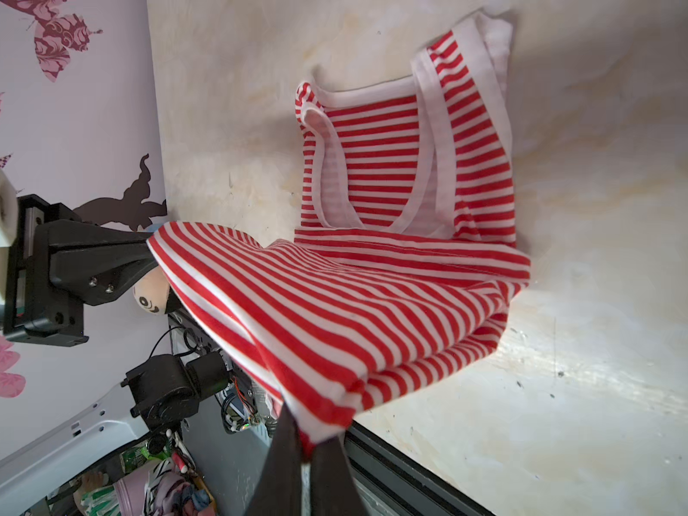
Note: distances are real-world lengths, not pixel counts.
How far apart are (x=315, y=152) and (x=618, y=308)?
0.238 m

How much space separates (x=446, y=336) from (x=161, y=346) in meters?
0.766

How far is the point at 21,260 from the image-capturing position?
178mm

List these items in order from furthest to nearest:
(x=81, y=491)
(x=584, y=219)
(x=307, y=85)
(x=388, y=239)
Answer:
(x=81, y=491)
(x=307, y=85)
(x=388, y=239)
(x=584, y=219)

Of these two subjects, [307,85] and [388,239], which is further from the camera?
[307,85]

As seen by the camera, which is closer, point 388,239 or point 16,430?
point 388,239

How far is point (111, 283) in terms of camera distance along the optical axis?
0.749 feet

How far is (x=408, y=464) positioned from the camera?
0.953ft

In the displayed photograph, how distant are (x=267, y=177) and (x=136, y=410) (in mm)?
344

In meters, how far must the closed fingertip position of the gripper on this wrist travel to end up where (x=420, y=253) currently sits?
0.147

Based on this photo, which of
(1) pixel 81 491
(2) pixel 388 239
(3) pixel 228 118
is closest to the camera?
(2) pixel 388 239

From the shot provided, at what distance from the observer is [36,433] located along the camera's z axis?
52.1 centimetres

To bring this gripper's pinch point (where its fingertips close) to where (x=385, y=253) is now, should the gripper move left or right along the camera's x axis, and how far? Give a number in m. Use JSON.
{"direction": "right", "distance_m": 0.044}

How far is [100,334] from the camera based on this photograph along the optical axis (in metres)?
0.584

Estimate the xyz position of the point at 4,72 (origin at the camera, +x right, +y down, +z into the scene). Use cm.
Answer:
(-59.6, -30.6, 42.0)

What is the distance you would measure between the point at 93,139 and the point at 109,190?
0.329 ft

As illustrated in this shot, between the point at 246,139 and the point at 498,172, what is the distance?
308 mm

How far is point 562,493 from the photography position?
0.706 feet

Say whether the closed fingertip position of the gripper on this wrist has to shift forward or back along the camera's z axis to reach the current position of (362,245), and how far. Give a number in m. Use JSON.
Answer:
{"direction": "forward", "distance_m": 0.150}

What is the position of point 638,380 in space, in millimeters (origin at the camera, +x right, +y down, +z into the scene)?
(157, 62, 183)

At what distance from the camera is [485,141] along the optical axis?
7.84 inches

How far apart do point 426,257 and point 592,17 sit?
0.481 ft

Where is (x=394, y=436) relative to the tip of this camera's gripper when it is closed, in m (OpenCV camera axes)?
(0.060, 0.113, 0.199)

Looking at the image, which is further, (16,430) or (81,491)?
(81,491)

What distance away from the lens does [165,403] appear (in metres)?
0.388

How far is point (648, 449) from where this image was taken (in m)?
0.186

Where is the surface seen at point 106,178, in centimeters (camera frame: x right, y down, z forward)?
(-51.3, -16.0, 55.6)
